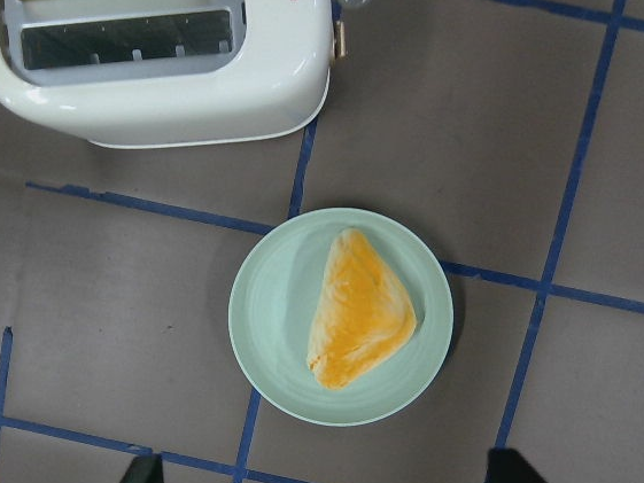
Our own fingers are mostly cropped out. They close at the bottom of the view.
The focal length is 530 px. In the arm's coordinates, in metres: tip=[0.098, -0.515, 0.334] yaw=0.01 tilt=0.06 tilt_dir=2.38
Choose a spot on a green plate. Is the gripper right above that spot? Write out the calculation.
Green plate: pixel (276, 290)
Spot straight below the gripper: (312, 308)
Gap right in the picture ≈ -0.034 m
Gap up in the picture ≈ 0.017 m
Picture right, in the arm's axes = (cos(yaw), sin(yaw)) = (cos(0.01), sin(0.01)) = (1.000, 0.010)
Picture up, in the arm's axes = (-sin(yaw), cos(yaw)) = (-0.010, 1.000)
Move = gap right × picture right + gap up × picture up = -0.034 × (1.000, 0.010) + 0.017 × (-0.010, 1.000) = (-0.034, 0.017) m
Target = tip + move = (0.098, -0.515) + (-0.034, 0.017) = (0.064, -0.498) m
Distance to move = √((-0.034)² + 0.017²) = 0.038 m
Lined up (within 0.02 m)? 0.038 ≥ 0.02, so no
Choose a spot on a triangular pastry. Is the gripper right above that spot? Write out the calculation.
Triangular pastry: pixel (365, 321)
Spot straight below the gripper: (312, 308)
Gap right in the picture ≈ 0.044 m
Gap up in the picture ≈ -0.005 m
Picture right, in the arm's axes = (cos(yaw), sin(yaw)) = (cos(0.01), sin(0.01)) = (1.000, 0.010)
Picture up, in the arm's axes = (-sin(yaw), cos(yaw)) = (-0.010, 1.000)
Move = gap right × picture right + gap up × picture up = 0.044 × (1.000, 0.010) + (-0.005) × (-0.010, 1.000) = (0.044, -0.005) m
Target = tip + move = (0.098, -0.515) + (0.044, -0.005) = (0.142, -0.520) m
Distance to move = √(0.044² + (-0.005)²) = 0.044 m
Lined up (within 0.02 m)? 0.044 ≥ 0.02, so no
